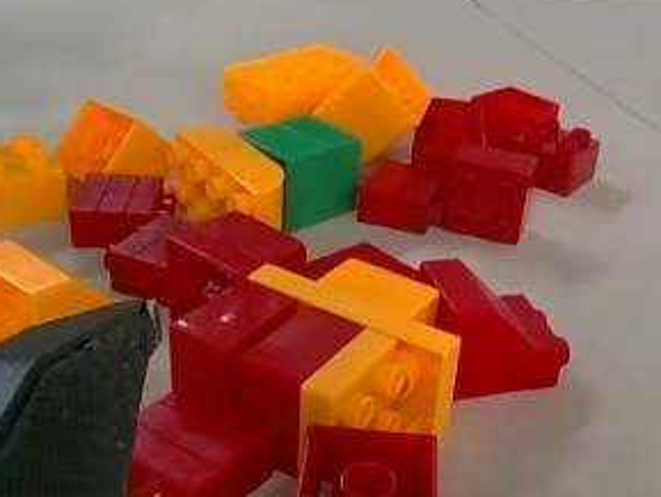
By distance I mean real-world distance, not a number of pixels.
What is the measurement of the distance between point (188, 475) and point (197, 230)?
9.3 centimetres

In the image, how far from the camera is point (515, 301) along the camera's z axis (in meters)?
0.284

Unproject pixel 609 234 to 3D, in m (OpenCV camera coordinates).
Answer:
(0.116, -0.006, 0.366)

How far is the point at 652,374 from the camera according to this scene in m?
0.280

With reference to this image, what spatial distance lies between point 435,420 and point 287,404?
44 mm

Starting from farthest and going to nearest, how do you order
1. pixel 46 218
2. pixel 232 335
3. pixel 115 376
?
pixel 46 218 > pixel 232 335 > pixel 115 376

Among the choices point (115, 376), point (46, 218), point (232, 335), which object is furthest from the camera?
point (46, 218)

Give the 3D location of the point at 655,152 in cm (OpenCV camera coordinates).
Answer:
(16.5, -4.9, 44.6)

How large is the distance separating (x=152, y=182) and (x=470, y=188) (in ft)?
0.388

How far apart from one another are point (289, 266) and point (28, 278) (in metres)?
0.073

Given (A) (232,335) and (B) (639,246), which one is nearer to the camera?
(A) (232,335)

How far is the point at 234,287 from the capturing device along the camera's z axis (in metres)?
0.253

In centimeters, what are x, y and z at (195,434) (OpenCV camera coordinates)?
(-3.2, 4.5, 22.3)

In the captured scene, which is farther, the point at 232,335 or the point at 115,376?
the point at 232,335

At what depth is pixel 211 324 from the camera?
9.29 inches

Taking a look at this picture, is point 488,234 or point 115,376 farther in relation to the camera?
point 488,234

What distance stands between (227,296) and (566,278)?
141 millimetres

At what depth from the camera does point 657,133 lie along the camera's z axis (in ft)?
1.544

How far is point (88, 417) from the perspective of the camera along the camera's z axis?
0.275 feet

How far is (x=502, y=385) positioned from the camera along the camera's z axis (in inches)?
10.50

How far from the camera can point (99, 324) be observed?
0.294 feet

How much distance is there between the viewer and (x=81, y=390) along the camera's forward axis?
3.26 inches

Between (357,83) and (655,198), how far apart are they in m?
0.144
